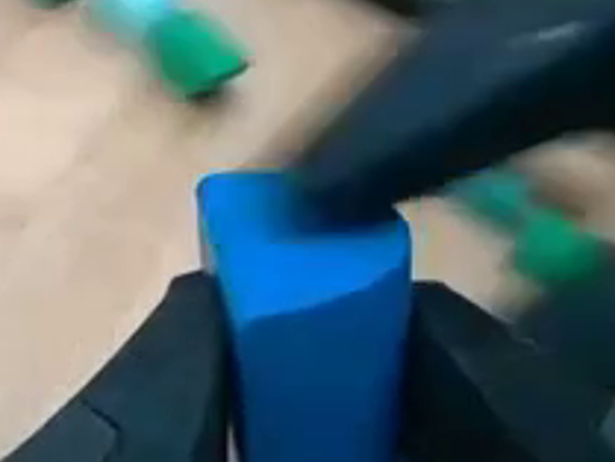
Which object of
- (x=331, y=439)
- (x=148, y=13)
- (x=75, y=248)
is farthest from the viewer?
(x=148, y=13)

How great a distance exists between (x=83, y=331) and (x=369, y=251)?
0.22 m

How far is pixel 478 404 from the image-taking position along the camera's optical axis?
0.08 metres

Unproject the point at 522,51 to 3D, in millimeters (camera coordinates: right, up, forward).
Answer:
(24, 20, 108)

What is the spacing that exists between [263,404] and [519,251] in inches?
13.64

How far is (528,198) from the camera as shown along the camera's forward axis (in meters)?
0.46

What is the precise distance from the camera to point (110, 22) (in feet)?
1.37

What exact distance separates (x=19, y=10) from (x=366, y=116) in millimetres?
329

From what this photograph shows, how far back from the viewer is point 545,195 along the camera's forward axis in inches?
18.39

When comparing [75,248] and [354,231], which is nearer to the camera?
[354,231]

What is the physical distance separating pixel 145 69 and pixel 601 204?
9.52 inches

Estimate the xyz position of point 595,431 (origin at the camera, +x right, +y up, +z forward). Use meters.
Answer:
(0.021, -0.014, 0.072)

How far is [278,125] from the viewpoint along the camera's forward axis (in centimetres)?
42.4

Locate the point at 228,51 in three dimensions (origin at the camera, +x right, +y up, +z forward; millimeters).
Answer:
(-35, 78, 409)

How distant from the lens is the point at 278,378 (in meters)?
0.09

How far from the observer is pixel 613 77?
0.10 meters

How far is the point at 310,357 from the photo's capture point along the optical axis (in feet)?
0.30

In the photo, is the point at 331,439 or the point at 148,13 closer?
the point at 331,439

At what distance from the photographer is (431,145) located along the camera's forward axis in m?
0.10

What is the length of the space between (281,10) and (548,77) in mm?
400

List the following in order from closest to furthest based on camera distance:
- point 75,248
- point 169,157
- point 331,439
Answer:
point 331,439 < point 75,248 < point 169,157

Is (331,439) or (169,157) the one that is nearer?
(331,439)

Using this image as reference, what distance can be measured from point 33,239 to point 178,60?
4.59 inches
